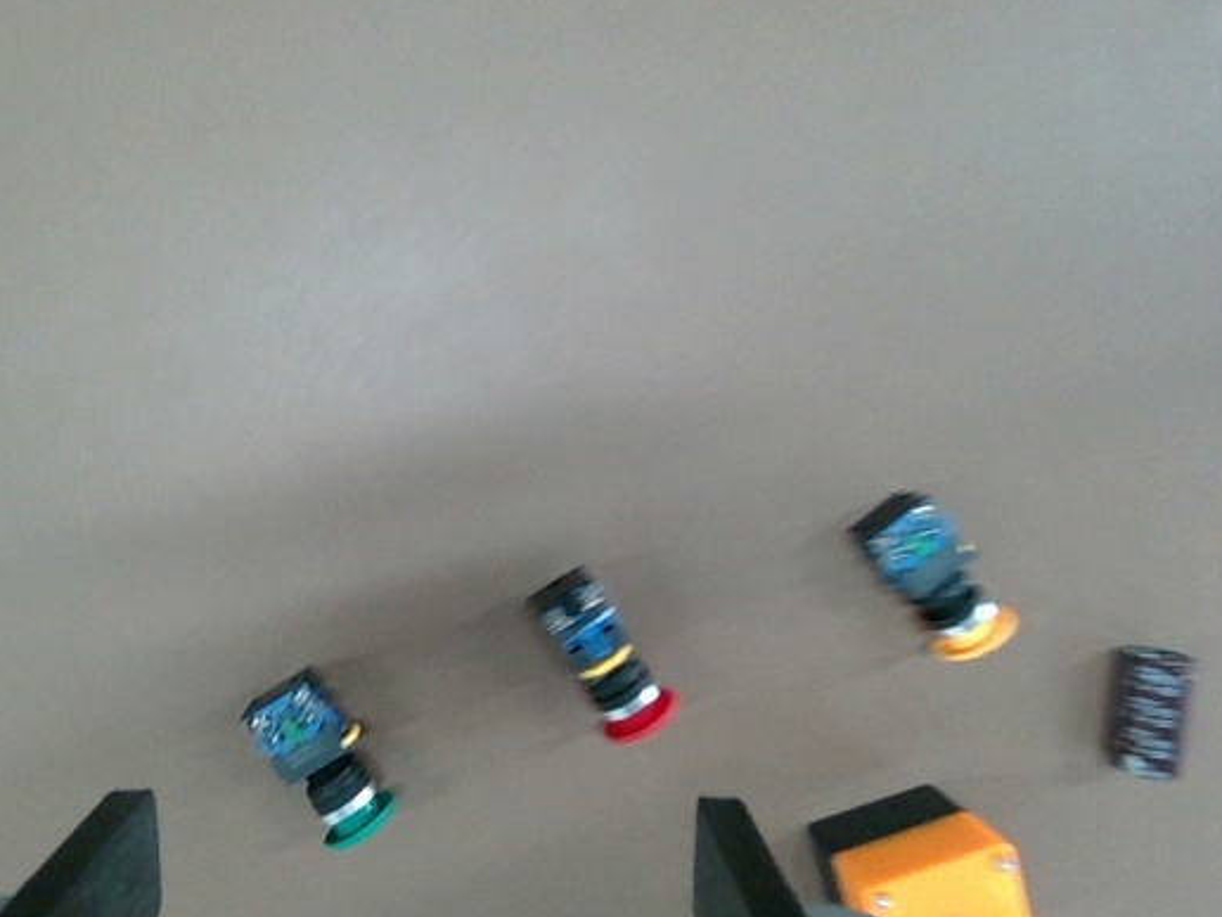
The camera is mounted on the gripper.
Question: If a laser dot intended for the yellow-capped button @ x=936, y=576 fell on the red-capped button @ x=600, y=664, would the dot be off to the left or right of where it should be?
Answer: Left.

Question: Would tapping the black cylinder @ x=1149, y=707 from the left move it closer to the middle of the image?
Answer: No.

